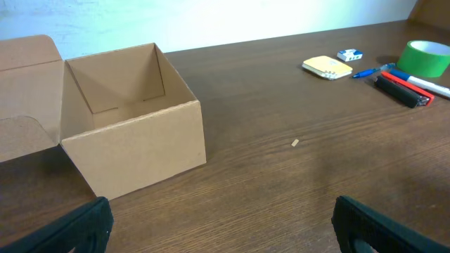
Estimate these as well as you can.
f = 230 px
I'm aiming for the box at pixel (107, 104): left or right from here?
left
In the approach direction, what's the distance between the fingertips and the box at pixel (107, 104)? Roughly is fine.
0.30 meters
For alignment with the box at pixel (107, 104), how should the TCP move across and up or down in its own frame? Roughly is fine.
left by 0.20 meters and down by 0.06 meters
